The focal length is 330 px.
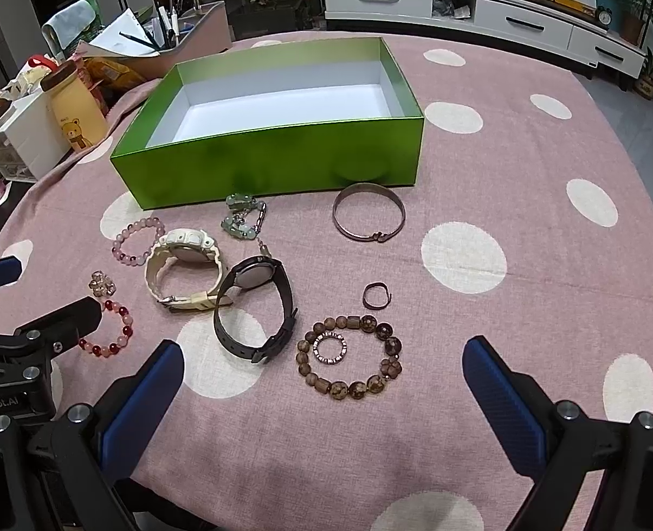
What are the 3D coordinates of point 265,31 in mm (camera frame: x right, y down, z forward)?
(-338, -1273, 1482)

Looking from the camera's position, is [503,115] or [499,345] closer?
[499,345]

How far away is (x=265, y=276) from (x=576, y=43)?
2.138 m

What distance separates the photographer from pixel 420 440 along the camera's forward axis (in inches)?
7.11

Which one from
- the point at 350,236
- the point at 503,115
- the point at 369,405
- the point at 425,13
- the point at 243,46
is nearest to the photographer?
the point at 369,405

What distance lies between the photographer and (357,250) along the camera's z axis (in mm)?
261

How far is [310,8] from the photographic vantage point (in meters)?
1.567

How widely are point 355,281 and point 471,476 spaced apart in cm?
16.2

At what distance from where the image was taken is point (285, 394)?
0.204 m

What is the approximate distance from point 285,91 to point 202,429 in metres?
0.402

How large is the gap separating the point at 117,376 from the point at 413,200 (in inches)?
11.33

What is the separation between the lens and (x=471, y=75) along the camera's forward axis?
416 millimetres

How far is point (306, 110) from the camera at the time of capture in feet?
1.219

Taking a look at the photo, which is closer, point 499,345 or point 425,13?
point 499,345

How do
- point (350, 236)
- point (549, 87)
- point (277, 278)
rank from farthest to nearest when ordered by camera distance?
point (549, 87)
point (350, 236)
point (277, 278)

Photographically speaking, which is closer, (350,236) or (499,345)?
(499,345)

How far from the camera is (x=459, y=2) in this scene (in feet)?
4.306

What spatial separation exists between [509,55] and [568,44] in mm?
1519

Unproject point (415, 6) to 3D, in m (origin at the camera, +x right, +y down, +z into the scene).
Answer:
(0.485, -1.370, 1.340)

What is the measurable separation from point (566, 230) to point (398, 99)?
0.694 ft

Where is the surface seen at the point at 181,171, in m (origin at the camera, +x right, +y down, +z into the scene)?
(-0.127, -0.081, 0.264)

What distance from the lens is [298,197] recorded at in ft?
0.971

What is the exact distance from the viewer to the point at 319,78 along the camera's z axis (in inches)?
15.32
